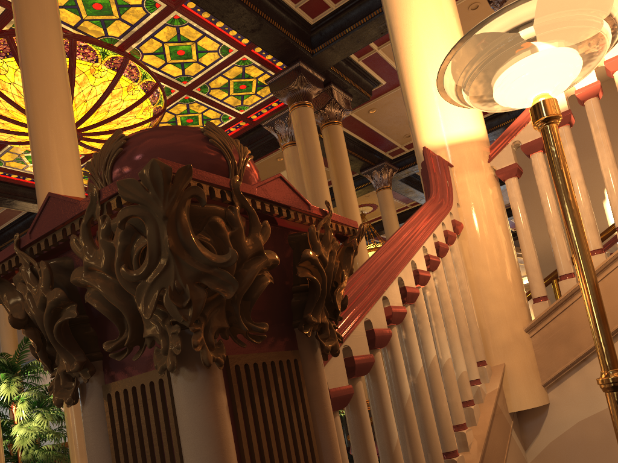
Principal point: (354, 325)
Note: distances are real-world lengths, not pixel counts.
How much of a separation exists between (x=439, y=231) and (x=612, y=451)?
1172 mm

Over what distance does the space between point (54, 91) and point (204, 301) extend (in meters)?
4.58

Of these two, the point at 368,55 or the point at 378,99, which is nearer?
the point at 368,55

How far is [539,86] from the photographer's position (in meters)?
1.55

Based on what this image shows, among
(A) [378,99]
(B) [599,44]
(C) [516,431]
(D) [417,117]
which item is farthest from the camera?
(A) [378,99]

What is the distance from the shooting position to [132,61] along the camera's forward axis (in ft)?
23.4

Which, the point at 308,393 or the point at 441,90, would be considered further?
the point at 441,90

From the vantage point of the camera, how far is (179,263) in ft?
2.18

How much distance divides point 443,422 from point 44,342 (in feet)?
4.04

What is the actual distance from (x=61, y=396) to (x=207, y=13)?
7.33 m

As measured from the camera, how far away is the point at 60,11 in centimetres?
621

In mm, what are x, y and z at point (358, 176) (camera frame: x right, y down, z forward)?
(142, -3637, 12887)

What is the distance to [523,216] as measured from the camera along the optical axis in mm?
2350

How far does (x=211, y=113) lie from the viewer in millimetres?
8930

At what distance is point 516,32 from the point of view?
1.41 m

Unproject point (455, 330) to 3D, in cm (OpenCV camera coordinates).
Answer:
(40, 2, 199)

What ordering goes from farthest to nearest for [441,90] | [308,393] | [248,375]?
[441,90], [308,393], [248,375]

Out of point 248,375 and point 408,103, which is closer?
point 248,375

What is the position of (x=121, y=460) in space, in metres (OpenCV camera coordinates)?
(-0.34, 0.21, 0.80)

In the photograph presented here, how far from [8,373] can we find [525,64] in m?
4.20

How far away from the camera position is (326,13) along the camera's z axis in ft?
23.5

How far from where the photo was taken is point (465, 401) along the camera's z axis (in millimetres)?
1953

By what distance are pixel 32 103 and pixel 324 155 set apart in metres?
7.08
